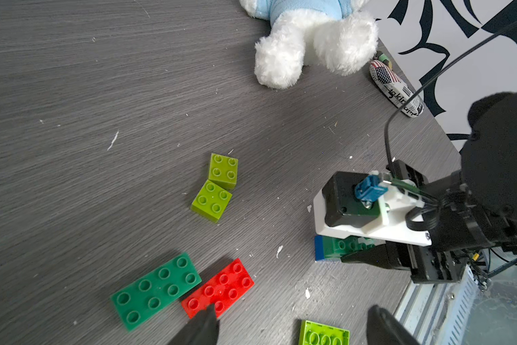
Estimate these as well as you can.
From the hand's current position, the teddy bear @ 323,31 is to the right.
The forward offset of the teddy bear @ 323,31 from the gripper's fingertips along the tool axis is 33.3 centimeters.
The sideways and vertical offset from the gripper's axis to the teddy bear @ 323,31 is 5.2 centimeters right and 13.7 centimeters up.
